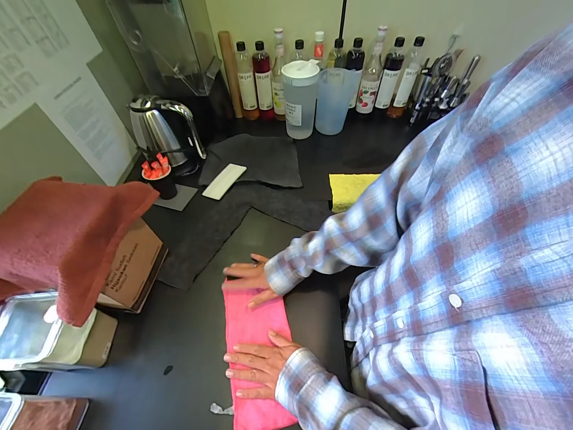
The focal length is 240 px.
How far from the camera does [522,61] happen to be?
0.216 m

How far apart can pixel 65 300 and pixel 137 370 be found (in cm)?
22.8

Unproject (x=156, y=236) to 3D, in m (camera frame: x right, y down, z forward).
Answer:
(-0.324, 0.055, 0.602)

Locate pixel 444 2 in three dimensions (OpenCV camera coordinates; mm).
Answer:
(515, -689, 782)

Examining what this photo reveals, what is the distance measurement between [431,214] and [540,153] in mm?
103

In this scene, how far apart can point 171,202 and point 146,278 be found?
0.880 feet

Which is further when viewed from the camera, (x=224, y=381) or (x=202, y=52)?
(x=202, y=52)

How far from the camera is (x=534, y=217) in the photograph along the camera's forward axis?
16.4 cm

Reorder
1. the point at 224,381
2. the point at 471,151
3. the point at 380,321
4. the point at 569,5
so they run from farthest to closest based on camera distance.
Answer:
the point at 569,5, the point at 224,381, the point at 380,321, the point at 471,151

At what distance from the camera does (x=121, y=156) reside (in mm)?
762

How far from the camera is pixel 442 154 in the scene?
28.9 centimetres

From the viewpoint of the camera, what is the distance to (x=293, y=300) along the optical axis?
573 millimetres

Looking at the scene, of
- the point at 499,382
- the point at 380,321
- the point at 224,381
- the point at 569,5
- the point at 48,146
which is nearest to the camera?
the point at 499,382

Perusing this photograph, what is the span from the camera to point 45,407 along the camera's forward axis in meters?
0.428

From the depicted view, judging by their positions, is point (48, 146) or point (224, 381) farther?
point (48, 146)

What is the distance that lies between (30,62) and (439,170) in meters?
0.812

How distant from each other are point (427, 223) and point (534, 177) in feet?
0.344

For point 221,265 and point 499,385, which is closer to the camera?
point 499,385

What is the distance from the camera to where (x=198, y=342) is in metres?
0.515

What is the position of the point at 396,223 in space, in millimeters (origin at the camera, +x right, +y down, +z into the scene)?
(184, 15, 403)

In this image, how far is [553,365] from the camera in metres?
0.146

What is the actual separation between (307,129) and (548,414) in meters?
0.935

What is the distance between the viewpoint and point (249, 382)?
1.533 ft
